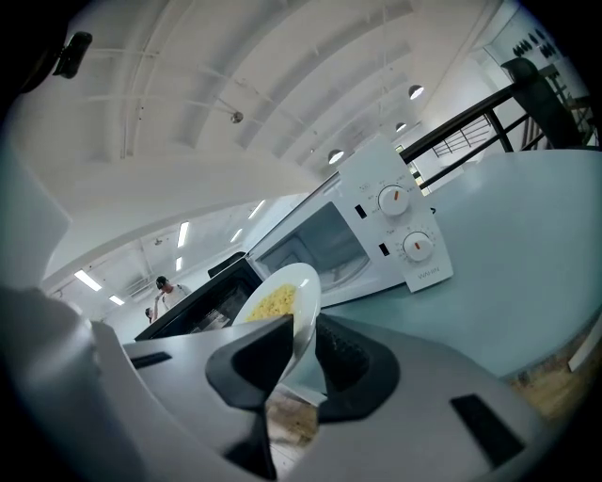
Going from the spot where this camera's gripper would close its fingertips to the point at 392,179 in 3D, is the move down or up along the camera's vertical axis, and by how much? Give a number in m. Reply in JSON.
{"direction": "up", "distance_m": 0.135}

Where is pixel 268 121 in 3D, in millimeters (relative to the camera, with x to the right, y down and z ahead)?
(-818, -2866, 2730)

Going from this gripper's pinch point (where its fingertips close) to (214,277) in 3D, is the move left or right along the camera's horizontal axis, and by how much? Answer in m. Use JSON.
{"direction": "left", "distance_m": 0.214}

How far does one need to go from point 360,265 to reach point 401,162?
25.0cm

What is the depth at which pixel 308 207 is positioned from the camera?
26.1 cm

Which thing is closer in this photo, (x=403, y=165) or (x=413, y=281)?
(x=403, y=165)

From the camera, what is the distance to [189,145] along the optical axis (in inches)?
77.00

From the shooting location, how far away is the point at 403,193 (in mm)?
147

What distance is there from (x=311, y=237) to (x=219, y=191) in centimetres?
244.2

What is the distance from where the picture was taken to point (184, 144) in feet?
6.188

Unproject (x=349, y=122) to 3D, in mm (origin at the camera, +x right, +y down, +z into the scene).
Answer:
(1554, -4003, 3797)

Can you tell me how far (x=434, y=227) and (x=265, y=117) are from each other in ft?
12.721

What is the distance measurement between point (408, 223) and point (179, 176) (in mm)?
2808

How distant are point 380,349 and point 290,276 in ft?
0.360

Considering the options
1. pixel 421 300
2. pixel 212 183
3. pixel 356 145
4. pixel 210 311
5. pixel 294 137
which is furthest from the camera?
pixel 356 145

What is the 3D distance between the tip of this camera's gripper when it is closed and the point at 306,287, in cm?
2.7

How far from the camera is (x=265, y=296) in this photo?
15.4 centimetres

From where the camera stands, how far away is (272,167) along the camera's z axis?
3.747 meters

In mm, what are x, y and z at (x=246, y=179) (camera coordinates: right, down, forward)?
(-1255, -1414, 2906)

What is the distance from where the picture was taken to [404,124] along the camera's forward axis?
3402 millimetres

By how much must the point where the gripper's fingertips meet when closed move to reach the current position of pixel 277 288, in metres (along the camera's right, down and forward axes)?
(-0.022, -0.002, 0.044)

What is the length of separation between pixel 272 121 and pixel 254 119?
51.5 centimetres

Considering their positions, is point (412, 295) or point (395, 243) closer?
point (395, 243)

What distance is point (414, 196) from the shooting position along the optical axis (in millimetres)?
153

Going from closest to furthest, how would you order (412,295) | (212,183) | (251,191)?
1. (412,295)
2. (212,183)
3. (251,191)

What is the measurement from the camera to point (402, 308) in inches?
8.22

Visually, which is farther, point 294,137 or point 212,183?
point 294,137
